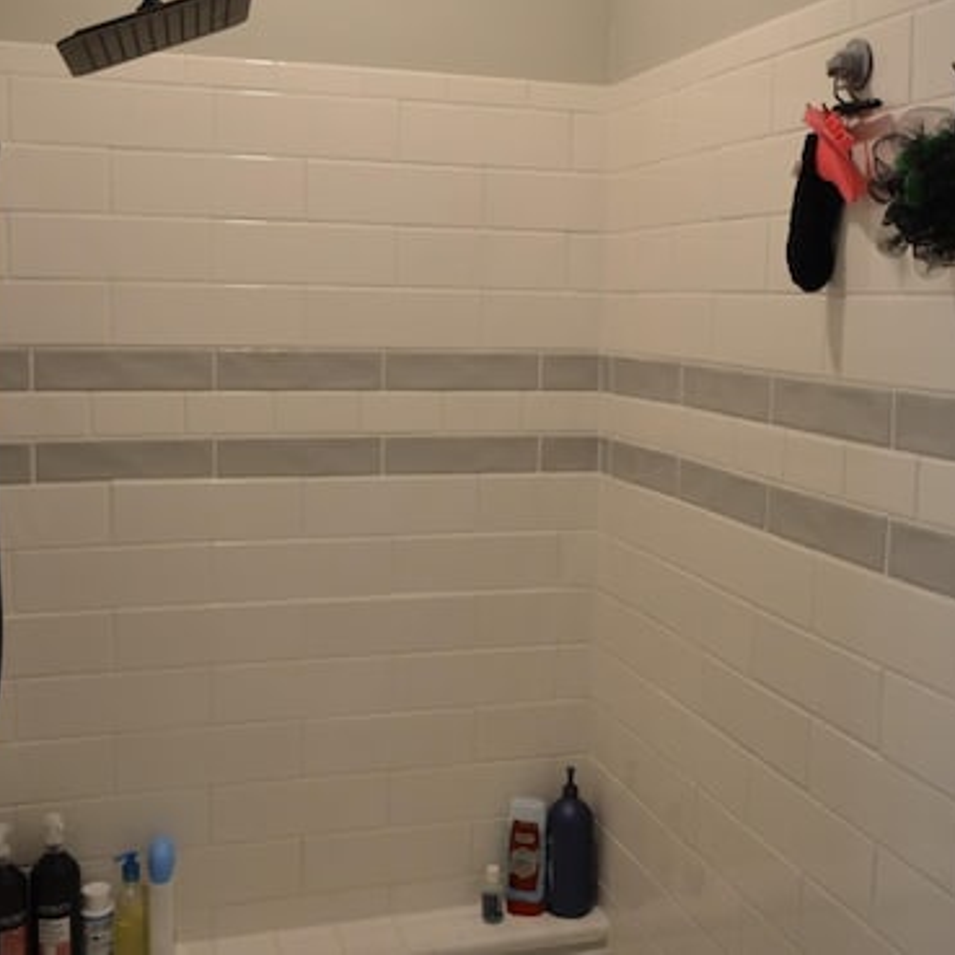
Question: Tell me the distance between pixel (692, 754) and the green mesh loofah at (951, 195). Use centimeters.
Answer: 99

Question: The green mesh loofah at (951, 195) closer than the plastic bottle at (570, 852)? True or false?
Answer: true

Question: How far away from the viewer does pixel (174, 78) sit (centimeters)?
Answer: 228

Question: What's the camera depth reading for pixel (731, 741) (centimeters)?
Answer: 206

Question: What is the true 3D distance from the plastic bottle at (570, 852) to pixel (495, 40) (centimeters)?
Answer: 133

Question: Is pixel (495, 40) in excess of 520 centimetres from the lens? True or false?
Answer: false

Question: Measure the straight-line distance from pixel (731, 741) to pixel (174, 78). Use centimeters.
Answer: 127

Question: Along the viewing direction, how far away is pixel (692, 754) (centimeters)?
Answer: 217

